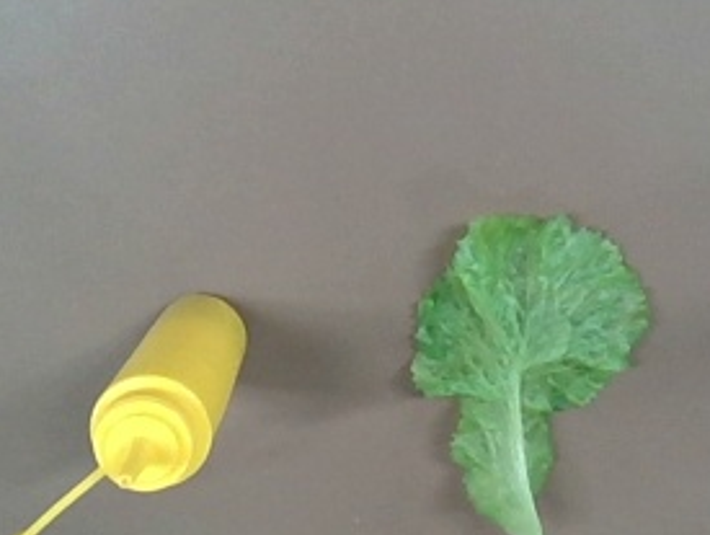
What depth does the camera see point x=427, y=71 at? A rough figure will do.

It's roughly 20 inches from the lens.

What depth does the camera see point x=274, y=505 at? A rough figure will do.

It's roughly 22 inches from the lens.

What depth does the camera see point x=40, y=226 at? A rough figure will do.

It's roughly 21 inches from the lens.

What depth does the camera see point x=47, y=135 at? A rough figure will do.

It's roughly 20 inches from the lens.

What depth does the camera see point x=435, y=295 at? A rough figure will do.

It's roughly 21 inches from the lens.

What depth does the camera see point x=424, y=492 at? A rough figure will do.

It's roughly 22 inches from the lens.

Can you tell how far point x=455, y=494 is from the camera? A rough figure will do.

Its depth is about 22 inches.

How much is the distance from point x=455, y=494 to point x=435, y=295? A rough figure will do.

Roughly 5 inches.

